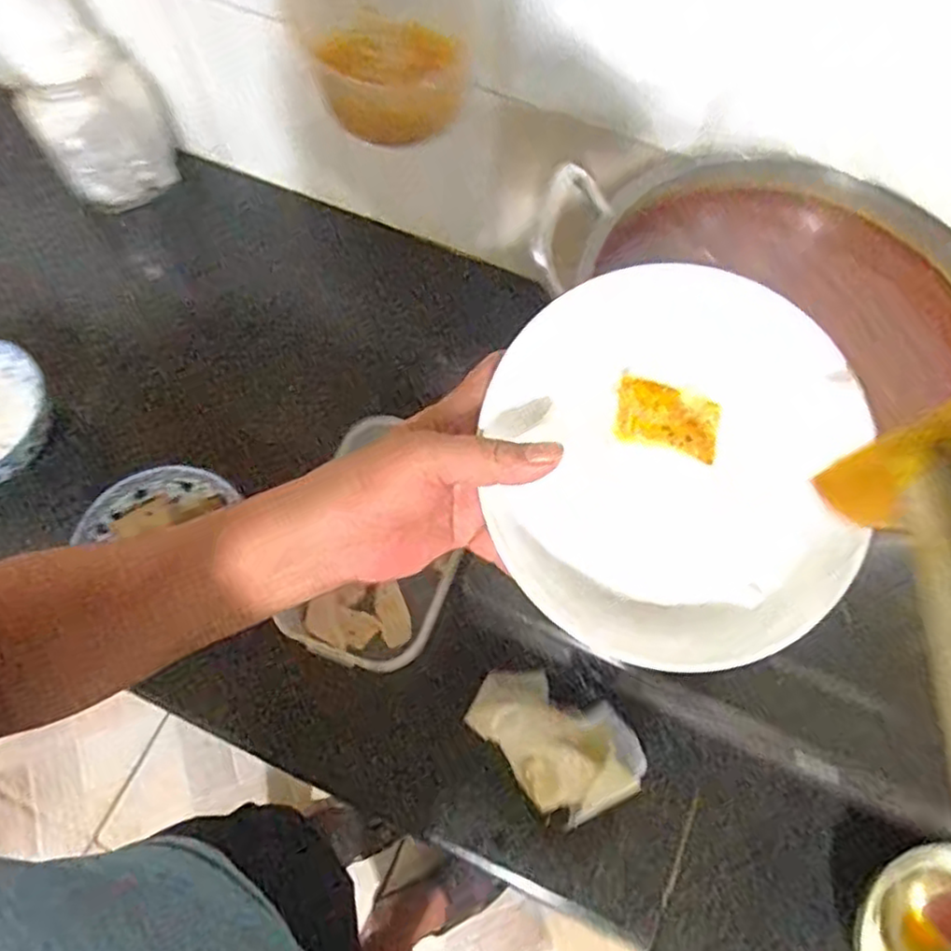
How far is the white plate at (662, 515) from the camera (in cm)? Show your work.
Edges: (677, 263), (677, 673)
True size ≈ 20.6 cm
Size in the image = 673 - 263 = 410 px
Focal length ≈ 690 px
Distance from the camera = focal length × true size / size in the image = 690 × 20.6 / 410 = 34.7 cm
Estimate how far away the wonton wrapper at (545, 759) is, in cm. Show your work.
Edges: (491, 671), (607, 810)
True size ≈ 17.1 cm
Size in the image = √((607 - 491)² + (810 - 671)²) = 181 px
Distance from the camera = focal length × true size / size in the image = 690 × 17.1 / 181 = 65.2 cm
